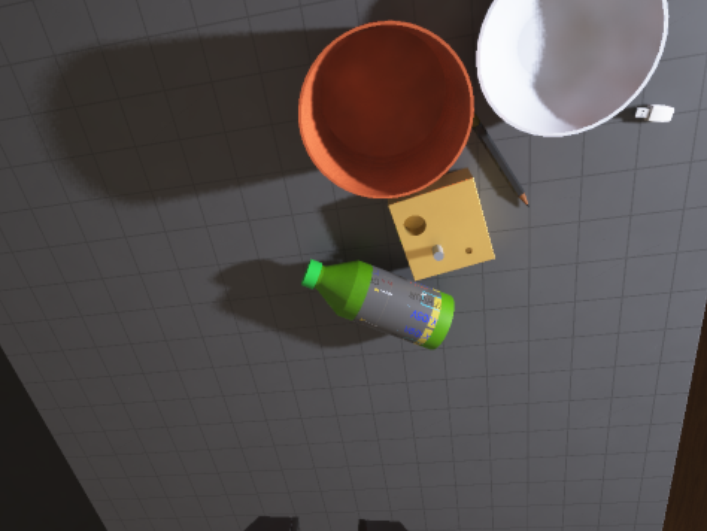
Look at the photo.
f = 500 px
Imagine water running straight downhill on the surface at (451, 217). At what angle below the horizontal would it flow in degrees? 0
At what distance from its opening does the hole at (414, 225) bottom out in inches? 0.7
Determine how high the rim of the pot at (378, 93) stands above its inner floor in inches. 3.7
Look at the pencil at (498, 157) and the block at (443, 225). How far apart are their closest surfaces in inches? 0.9
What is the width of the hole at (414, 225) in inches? 0.9
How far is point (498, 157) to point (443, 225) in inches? 3.3
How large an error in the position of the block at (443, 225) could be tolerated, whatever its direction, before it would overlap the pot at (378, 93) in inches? 1.3
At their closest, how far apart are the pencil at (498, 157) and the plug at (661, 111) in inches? 4.4
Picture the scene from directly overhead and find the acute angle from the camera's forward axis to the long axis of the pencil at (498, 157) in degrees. 40
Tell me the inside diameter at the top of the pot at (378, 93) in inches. 5.1
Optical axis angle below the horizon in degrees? 61
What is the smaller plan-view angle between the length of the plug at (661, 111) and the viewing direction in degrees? 89
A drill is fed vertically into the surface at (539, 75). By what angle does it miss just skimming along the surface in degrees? 88
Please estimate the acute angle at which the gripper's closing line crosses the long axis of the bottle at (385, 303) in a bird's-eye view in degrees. 20
